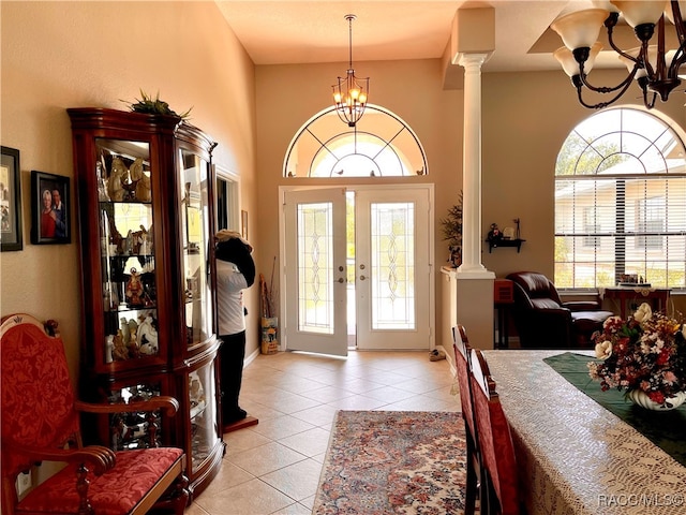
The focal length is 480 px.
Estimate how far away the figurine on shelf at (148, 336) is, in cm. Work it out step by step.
Edges: (147, 313), (149, 355)
Real size ≈ 21.9 cm
Apparent size = √((149 − 147)² + (355 − 313)²) = 42 px
Distance = focal length × real size / apparent size = 480 × 21.9 / 42 = 250.3 cm
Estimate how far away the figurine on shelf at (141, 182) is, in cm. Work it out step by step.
Edges: (137, 158), (147, 202)
Real size ≈ 23.3 cm
Apparent size = √((147 − 137)² + (202 − 158)²) = 45 px
Distance = focal length × real size / apparent size = 480 × 23.3 / 45 = 248.5 cm
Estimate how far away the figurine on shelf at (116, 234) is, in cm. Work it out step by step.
Edges: (108, 219), (124, 252)
Real size ≈ 18.6 cm
Apparent size = √((124 − 108)² + (252 − 219)²) = 37 px
Distance = focal length × real size / apparent size = 480 × 18.6 / 37 = 241.3 cm
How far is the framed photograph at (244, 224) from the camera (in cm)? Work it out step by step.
Edges: (244, 210), (245, 238)
Real size ≈ 32.2 cm
Apparent size = √((245 − 244)² + (238 − 210)²) = 28 px
Distance = focal length × real size / apparent size = 480 × 32.2 / 28 = 552.0 cm
